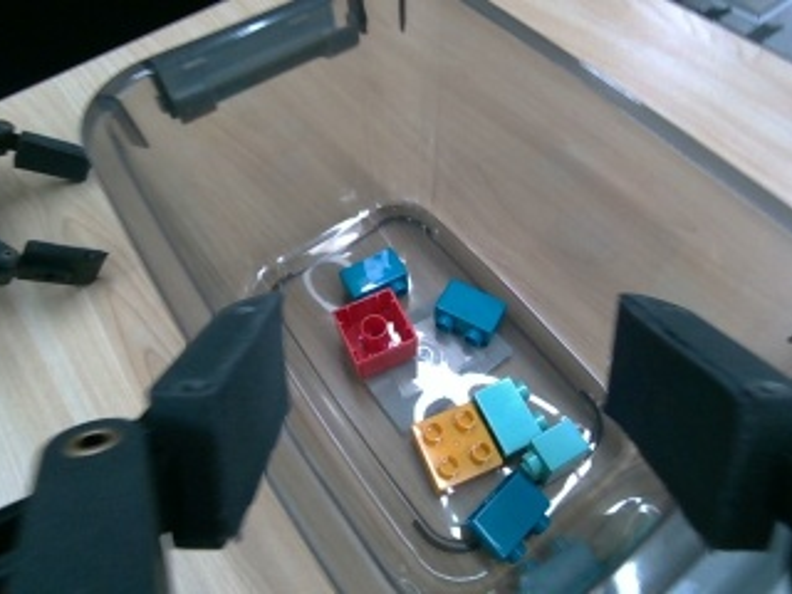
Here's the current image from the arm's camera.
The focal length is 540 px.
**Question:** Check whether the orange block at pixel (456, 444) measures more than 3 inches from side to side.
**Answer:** no

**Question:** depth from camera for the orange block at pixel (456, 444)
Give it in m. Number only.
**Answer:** 0.241

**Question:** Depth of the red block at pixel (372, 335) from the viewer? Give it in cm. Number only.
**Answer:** 26.4

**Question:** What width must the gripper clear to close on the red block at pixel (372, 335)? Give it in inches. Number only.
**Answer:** 1.4

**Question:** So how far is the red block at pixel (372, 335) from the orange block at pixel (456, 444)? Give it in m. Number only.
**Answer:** 0.065

